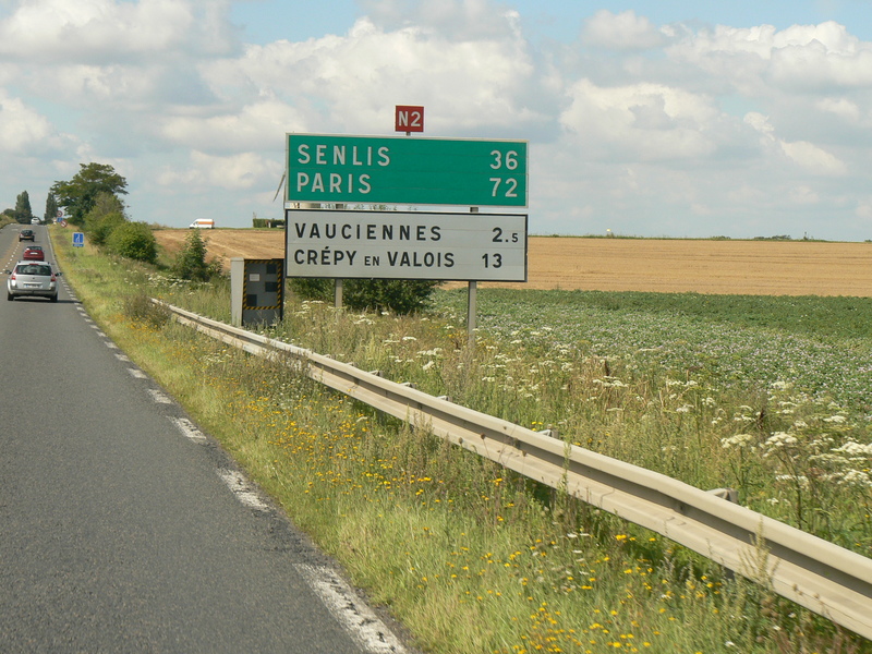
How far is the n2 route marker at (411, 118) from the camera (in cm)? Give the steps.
Opposite edges: (394, 119), (424, 119)
Actual size across the line of sight ≈ 40.1 cm
Size in the image = 424 - 394 = 30 px
Focal length ≈ 2430 px
Depth = focal length * actual size / size in the image = 2430 * 40.1 / 30 = 3248.1 cm
